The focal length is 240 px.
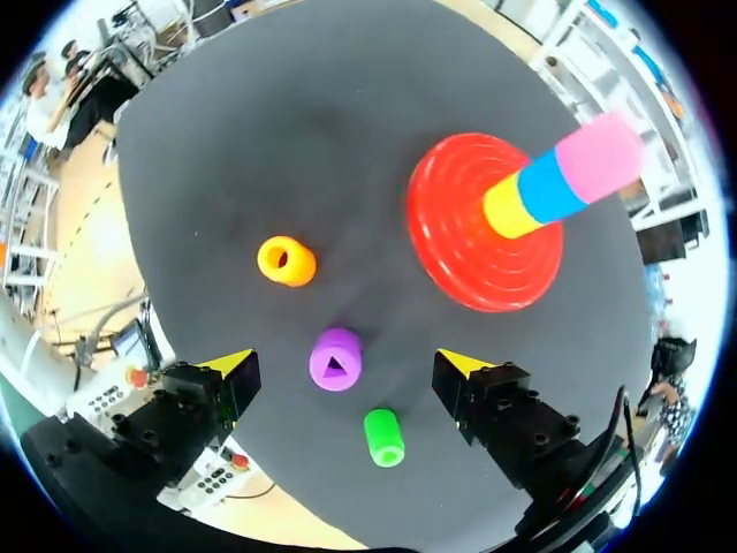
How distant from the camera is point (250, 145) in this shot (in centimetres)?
20.5

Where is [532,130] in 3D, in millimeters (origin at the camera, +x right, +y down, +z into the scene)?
(226, -177, 210)

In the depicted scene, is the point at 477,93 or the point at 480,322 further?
the point at 477,93

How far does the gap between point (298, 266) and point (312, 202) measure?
0.07m

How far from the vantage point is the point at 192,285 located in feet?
0.63

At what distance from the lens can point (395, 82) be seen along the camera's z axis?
0.21 metres

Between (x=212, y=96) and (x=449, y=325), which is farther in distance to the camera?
(x=212, y=96)

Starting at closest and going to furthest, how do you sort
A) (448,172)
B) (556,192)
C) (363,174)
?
(556,192)
(448,172)
(363,174)

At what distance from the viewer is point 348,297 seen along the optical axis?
0.629 ft

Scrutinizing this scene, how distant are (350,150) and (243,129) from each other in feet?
0.39

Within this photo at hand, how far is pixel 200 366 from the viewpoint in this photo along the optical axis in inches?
2.88

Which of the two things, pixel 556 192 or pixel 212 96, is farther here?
pixel 212 96

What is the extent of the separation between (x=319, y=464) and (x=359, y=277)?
18.6cm

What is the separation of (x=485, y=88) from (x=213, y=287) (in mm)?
389

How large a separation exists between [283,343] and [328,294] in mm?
56

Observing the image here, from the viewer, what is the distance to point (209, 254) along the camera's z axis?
195mm

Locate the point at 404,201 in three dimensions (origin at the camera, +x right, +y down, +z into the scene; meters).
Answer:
(0.042, -0.058, 0.199)

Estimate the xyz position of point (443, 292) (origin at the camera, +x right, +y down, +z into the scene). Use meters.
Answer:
(0.073, 0.019, 0.192)

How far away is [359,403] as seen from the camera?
183mm

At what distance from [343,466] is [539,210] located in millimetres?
266

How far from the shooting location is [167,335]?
18.6 cm

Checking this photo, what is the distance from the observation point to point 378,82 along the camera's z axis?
0.21m

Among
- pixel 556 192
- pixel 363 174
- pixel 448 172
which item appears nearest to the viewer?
pixel 556 192
